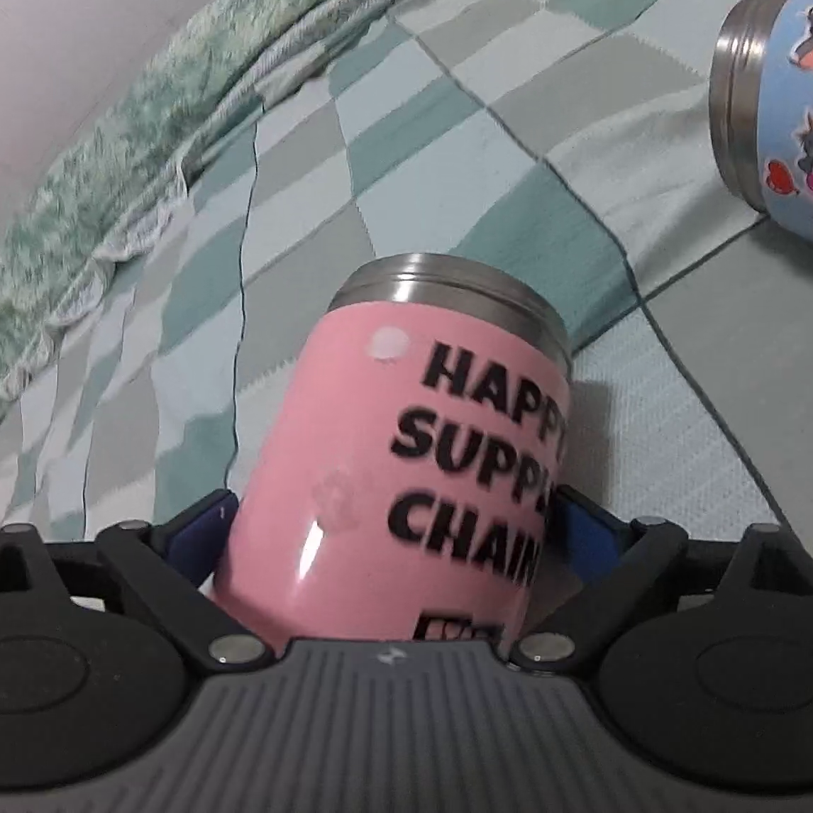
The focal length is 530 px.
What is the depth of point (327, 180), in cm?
36.5
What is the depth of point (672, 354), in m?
0.15
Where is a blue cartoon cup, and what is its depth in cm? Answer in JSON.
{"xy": [808, 84], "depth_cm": 8.8}
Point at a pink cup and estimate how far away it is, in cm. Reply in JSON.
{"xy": [394, 510], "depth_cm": 9.8}
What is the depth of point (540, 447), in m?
0.11
